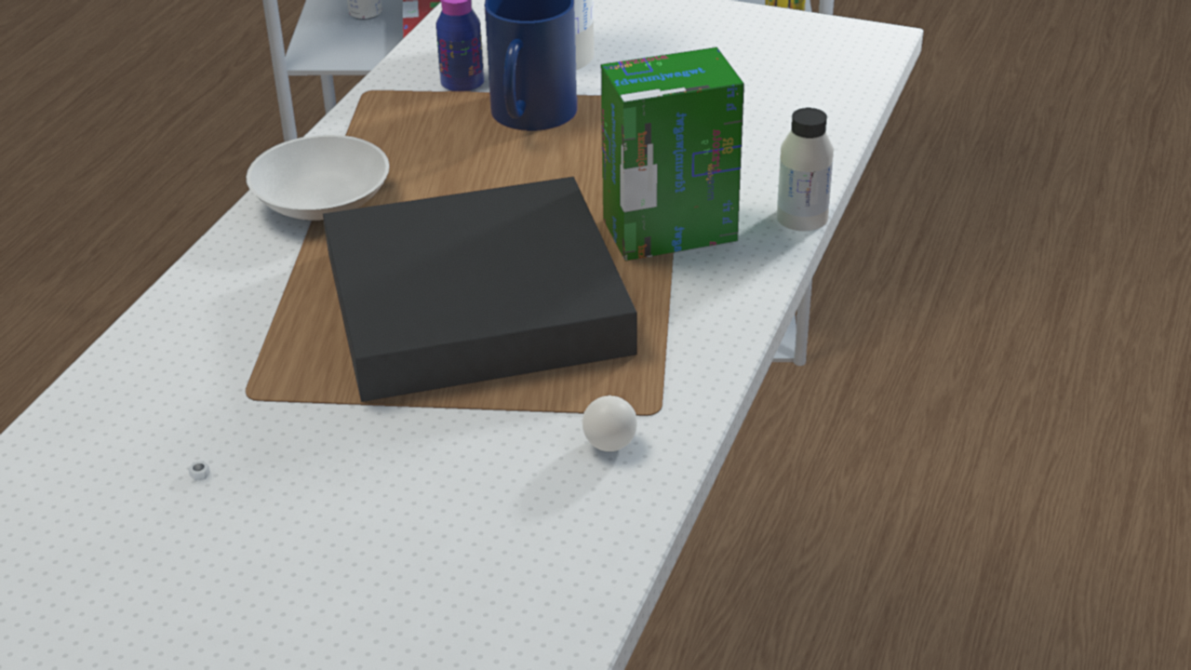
dist the ball @ (609, 423) to the bottle @ (460, 46) = 2 feet
the ball @ (609, 423) depth value = 4 feet
depth reading for the bottle @ (460, 46) = 5 feet
